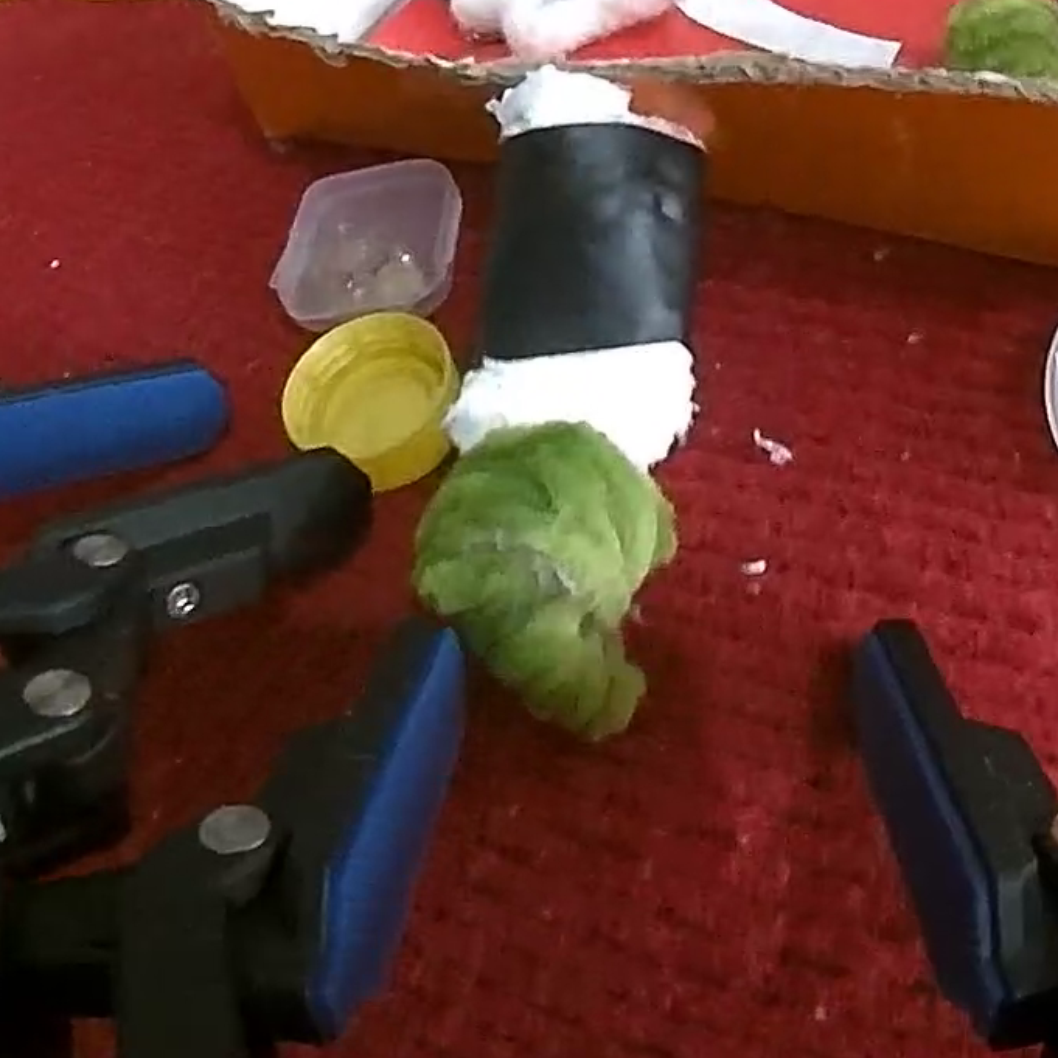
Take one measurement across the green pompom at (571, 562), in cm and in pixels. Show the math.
Actual size ~ 3.2 cm
Edges: (479, 659), (651, 480)
Apparent size = sqrt((651 - 479)**2 + (659 - 480)**2) = 248 px
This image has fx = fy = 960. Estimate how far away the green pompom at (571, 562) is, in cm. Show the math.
Depth = focal length * actual size / apparent size = 960 * 3.2 / 248 = 12.4 cm
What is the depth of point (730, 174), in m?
0.164
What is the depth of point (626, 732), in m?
0.123
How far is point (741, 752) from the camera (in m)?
0.119
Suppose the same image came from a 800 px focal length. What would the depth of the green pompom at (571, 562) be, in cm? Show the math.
Depth = focal length * actual size / apparent size = 800 * 3.2 / 248 = 10.3 cm
